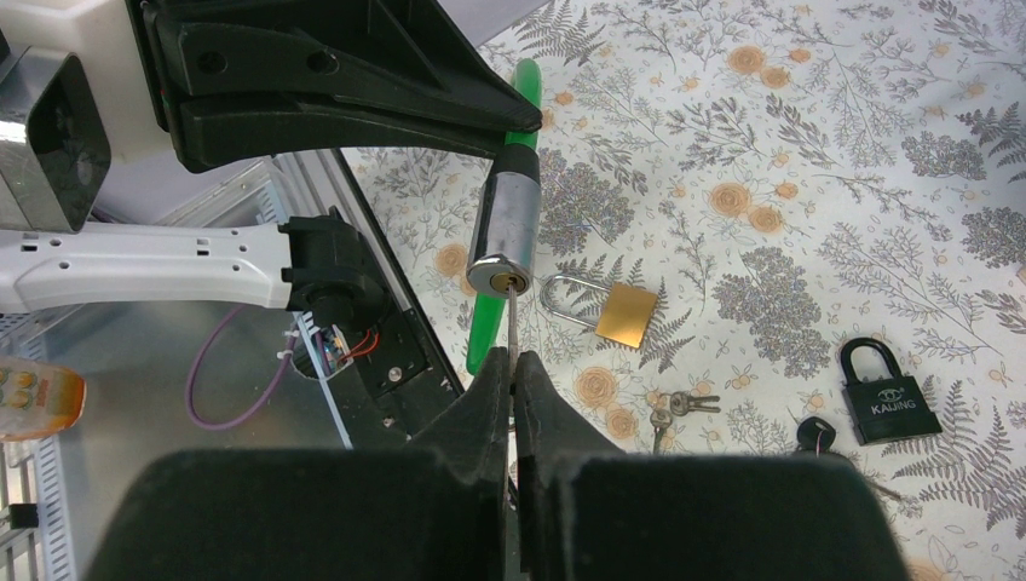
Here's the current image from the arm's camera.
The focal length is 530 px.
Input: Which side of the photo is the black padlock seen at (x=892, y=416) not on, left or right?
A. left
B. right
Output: A
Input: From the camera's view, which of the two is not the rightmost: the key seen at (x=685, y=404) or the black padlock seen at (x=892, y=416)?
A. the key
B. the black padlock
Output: A
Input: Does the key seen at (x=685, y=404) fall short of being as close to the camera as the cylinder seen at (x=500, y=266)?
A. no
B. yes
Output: B
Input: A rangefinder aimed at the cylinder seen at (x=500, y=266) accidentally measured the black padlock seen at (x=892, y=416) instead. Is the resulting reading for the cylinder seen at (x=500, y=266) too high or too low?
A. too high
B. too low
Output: A
